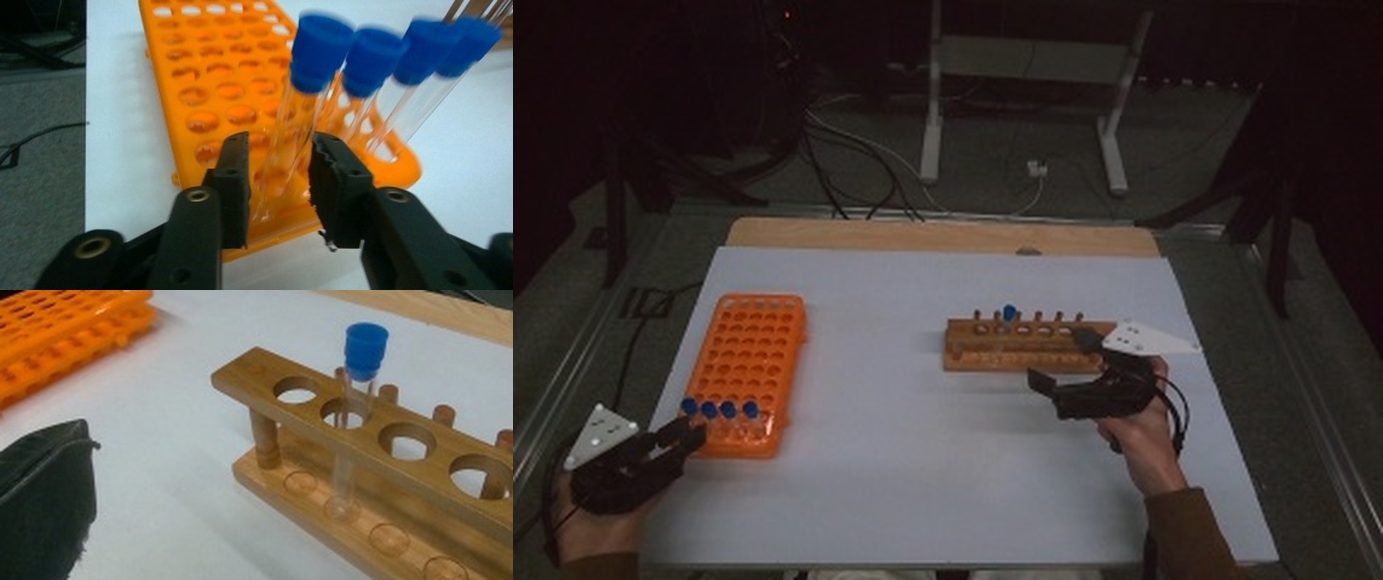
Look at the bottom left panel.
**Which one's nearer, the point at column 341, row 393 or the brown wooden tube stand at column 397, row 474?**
Checking the point at column 341, row 393 against the brown wooden tube stand at column 397, row 474, the one with less depth is the brown wooden tube stand at column 397, row 474.

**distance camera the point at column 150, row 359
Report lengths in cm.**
The z-distance from the camera to the point at column 150, row 359 is 41.5 cm.

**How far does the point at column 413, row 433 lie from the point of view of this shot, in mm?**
The distance between the lens and the point at column 413, row 433 is 185 mm.

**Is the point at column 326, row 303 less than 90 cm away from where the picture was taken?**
Yep

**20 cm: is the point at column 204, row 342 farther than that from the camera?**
Yep

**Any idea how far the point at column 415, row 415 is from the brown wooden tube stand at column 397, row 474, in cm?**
From the point at column 415, row 415 to the brown wooden tube stand at column 397, row 474 it is 3.3 cm.

